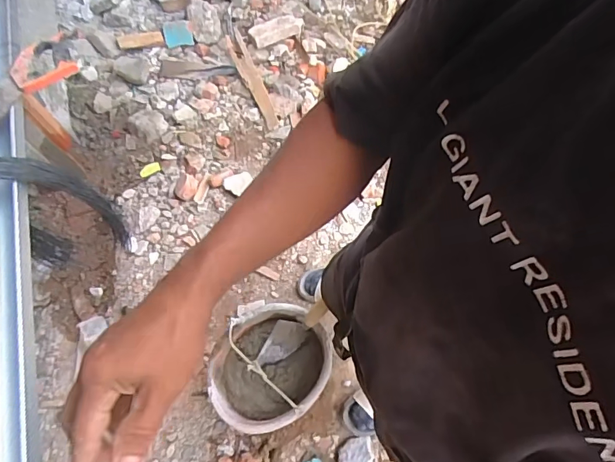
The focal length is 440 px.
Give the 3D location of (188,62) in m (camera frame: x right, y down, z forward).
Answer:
(-0.439, -0.636, 1.627)

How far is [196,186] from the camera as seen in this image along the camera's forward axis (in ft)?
4.614

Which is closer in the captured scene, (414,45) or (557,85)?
(557,85)

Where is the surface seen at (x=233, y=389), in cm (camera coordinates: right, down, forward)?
(-16.8, 36.2, 107.0)

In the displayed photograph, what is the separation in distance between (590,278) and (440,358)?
0.507ft

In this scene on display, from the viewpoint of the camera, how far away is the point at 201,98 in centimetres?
155.2

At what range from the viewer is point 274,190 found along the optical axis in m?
0.343

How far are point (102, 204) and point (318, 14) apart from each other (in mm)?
1306

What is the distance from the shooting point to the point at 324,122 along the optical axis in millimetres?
349

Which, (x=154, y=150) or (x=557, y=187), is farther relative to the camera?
(x=154, y=150)

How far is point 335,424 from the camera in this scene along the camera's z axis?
1.173 metres

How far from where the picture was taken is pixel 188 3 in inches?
66.50

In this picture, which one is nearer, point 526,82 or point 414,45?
point 526,82

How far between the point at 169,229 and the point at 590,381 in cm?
129.3

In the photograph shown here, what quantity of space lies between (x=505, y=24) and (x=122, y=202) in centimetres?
138.4

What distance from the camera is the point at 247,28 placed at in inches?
68.34

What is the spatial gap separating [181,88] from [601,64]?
1.562m

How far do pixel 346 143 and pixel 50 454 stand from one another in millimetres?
1226

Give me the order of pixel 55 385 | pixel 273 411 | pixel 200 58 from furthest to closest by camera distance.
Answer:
pixel 200 58 > pixel 55 385 > pixel 273 411

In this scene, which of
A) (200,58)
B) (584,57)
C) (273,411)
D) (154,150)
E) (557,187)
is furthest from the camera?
(200,58)

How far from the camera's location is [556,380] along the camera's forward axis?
0.726ft

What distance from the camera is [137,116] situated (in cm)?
146.9

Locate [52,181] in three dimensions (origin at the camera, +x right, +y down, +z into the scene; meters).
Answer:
(-0.509, -0.105, 0.916)
